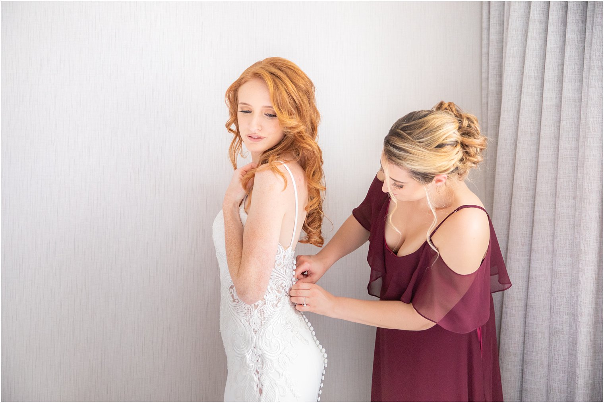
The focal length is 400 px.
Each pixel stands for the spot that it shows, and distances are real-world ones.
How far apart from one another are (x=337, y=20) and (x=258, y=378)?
4.85ft

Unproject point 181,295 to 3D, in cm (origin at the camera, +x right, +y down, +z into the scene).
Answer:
(-53, 41, 177)

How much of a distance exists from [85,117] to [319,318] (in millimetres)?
1323

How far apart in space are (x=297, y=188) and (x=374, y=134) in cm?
72

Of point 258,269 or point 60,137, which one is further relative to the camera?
point 60,137

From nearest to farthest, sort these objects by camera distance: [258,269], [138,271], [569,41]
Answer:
[258,269]
[569,41]
[138,271]

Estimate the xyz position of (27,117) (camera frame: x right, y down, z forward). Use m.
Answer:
(-1.08, -0.33, 1.59)

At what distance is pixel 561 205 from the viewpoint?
1483 mm

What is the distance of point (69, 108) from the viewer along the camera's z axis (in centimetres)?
161

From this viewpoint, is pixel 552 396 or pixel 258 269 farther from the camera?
pixel 552 396

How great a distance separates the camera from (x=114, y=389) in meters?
1.74

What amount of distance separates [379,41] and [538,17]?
24.4 inches

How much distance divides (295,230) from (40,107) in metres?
1.16

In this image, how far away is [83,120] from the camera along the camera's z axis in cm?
162

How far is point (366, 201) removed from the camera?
158cm

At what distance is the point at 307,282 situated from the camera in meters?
1.43

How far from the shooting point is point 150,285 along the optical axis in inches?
68.3

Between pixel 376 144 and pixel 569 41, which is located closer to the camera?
pixel 569 41

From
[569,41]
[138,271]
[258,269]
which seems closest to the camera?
[258,269]

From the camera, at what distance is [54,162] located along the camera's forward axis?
1.62 m

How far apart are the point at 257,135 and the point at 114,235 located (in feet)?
2.75

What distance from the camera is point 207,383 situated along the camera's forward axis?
5.96 ft

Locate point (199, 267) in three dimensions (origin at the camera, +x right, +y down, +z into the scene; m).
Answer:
(-0.45, 0.29, 1.77)
